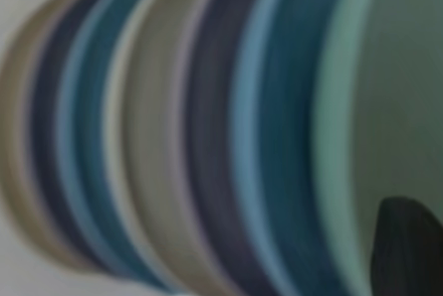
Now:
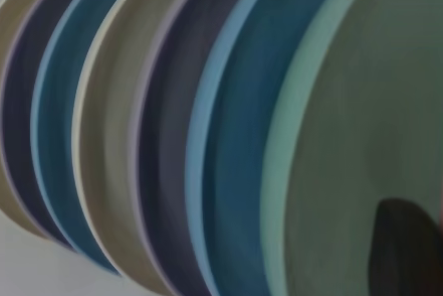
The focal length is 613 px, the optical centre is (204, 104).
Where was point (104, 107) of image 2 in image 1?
[129, 125]
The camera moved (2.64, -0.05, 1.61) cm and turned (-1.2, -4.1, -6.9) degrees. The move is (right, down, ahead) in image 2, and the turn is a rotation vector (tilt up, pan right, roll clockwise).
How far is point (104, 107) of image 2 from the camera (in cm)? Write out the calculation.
In image 1: (129, 125)
Lens distortion: small
With the camera's turn undone = (129, 125) rotated by (1.2, 4.1, 6.9) degrees = (172, 106)
Parallax in x = 172 − 104 = 68 px
Pixels from centre = 172 − 204 = -32 px
Depth = (focal length × move right − pixels from centre × move ahead) / parallax = (613 × 2.64 − (-32) × 1.61) / 68 = (1618.32 − (-51.52)) / 68 = 1669.84 / 68 = 24.6 cm
